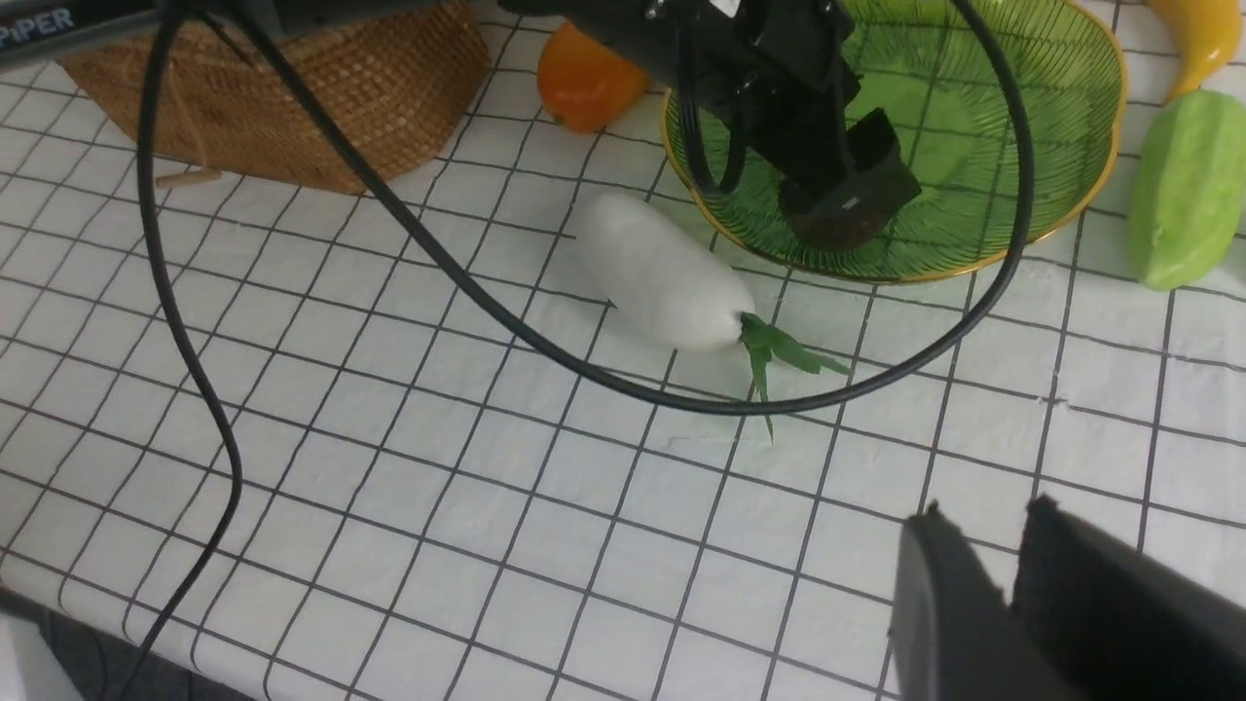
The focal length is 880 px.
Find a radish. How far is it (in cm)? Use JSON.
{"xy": [677, 290], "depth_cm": 44.6}
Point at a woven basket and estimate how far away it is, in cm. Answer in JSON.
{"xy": [395, 69], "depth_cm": 52.1}
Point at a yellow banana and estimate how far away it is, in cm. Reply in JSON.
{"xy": [1213, 45], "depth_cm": 48.8}
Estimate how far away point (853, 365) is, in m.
0.464
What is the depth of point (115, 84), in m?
0.556
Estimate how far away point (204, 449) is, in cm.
51.8
